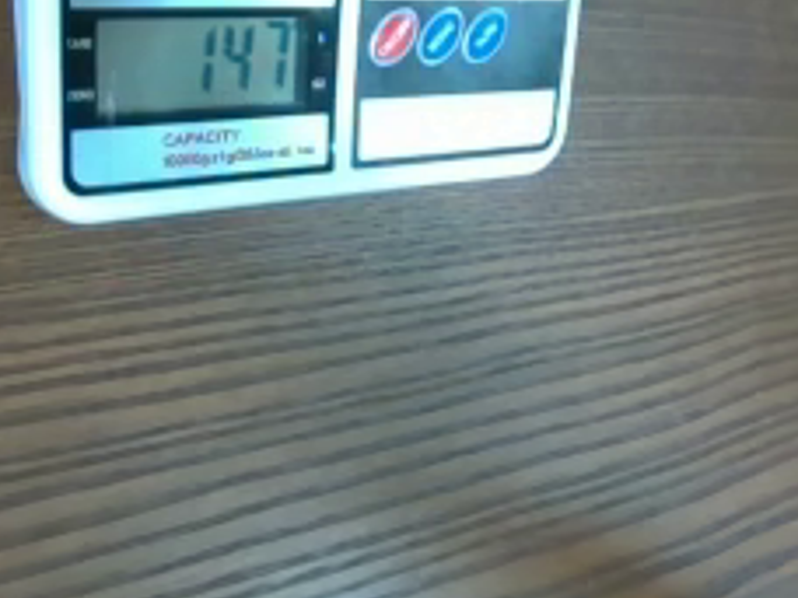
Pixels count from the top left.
width of the display = 1.9 cm
depth of the display = 24.1 cm
